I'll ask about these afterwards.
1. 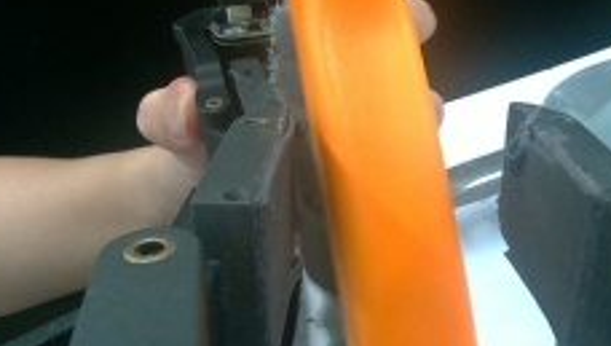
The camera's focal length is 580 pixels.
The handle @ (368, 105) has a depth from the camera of 87mm.
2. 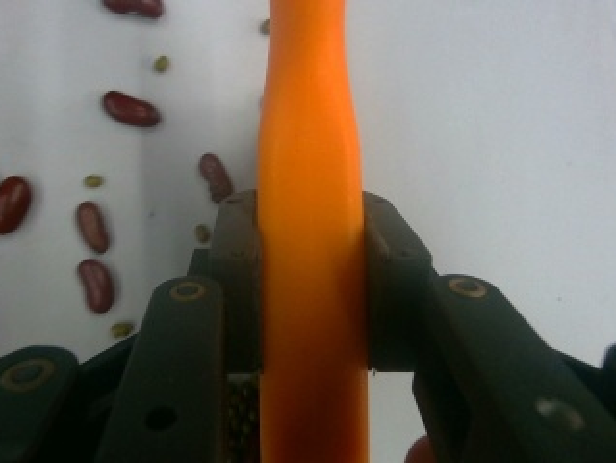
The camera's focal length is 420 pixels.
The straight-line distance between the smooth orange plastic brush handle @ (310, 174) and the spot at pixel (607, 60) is 265mm.
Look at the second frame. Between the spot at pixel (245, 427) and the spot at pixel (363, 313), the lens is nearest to the spot at pixel (363, 313).
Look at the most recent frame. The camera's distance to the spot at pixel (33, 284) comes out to 108mm.
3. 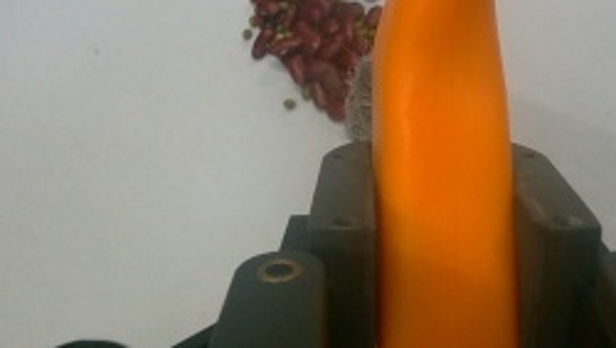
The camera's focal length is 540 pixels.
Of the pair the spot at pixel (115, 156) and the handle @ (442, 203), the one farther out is the spot at pixel (115, 156).
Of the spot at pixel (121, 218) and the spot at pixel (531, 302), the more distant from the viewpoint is the spot at pixel (121, 218).
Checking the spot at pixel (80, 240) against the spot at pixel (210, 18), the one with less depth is the spot at pixel (80, 240).
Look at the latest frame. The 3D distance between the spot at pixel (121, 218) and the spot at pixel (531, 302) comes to 195mm.
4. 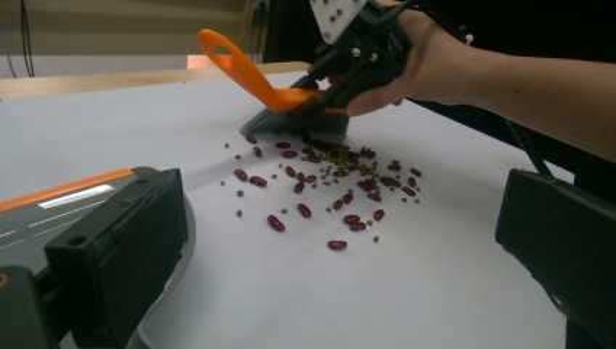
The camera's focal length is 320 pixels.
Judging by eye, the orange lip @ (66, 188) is 228mm from the camera.
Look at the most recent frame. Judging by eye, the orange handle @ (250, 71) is 273mm from the camera.
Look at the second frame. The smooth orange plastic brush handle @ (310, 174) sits 72mm from the camera.
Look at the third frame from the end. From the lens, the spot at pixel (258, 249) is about 69mm away.
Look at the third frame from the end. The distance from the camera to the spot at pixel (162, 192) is 126mm.
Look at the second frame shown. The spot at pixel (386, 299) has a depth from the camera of 70mm.
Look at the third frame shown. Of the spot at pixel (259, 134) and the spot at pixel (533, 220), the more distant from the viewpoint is the spot at pixel (259, 134).
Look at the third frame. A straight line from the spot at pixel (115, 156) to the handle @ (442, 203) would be 211mm long.
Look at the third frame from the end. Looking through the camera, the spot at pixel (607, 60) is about 255mm away.
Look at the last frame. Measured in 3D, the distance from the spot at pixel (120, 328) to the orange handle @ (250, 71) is 243mm.
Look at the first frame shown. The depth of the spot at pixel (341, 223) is 91mm.
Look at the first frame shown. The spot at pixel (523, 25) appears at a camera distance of 1140mm.
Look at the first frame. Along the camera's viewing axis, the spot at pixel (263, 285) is 78mm out.
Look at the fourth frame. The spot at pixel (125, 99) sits 370mm from the camera.
